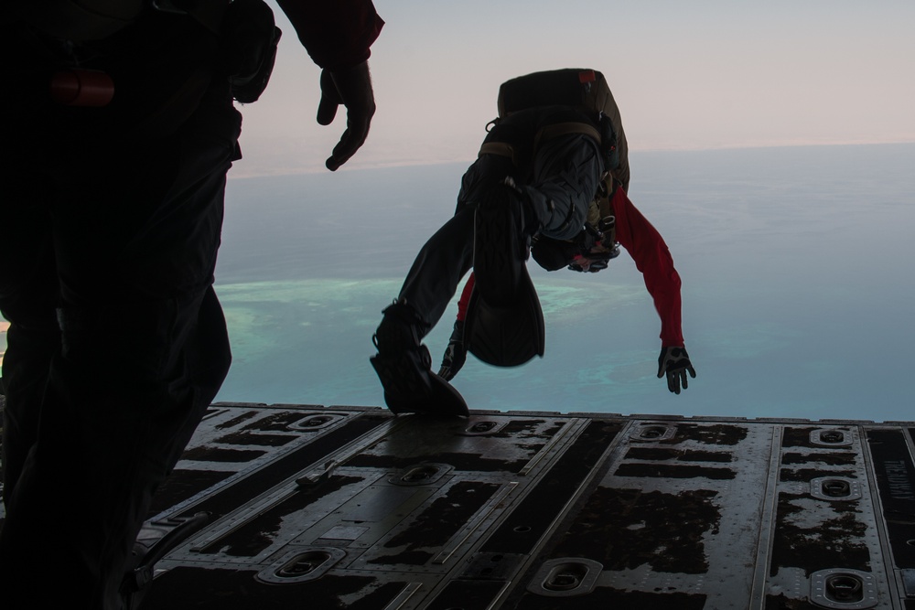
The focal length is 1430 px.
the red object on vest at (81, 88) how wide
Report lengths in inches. 2.3in
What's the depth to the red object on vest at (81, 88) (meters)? 2.328m
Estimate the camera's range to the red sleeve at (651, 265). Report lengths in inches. 178.5in
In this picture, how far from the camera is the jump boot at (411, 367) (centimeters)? 387.2cm
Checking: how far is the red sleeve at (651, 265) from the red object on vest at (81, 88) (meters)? 2.534m
